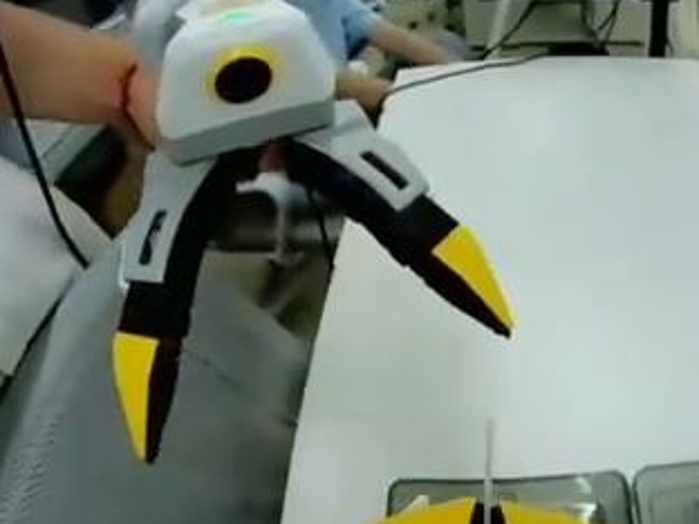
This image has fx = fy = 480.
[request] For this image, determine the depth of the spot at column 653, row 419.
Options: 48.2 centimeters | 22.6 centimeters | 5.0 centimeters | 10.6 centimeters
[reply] 22.6 centimeters
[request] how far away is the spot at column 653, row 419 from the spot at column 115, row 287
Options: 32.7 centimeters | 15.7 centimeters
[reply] 32.7 centimeters
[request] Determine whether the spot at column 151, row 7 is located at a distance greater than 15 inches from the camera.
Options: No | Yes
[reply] No
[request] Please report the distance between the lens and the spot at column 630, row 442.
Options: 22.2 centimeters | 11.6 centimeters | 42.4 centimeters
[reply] 22.2 centimeters
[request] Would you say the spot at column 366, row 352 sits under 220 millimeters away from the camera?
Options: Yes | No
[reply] No
